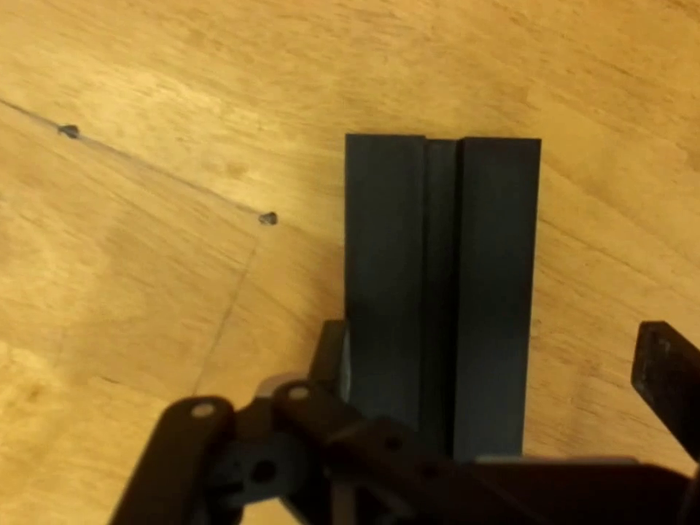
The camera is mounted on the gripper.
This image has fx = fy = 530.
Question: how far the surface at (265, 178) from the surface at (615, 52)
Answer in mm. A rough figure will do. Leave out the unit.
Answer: 130

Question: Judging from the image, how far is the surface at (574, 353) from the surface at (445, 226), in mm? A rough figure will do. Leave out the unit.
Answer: 73

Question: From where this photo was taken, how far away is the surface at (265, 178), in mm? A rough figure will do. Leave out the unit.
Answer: 187

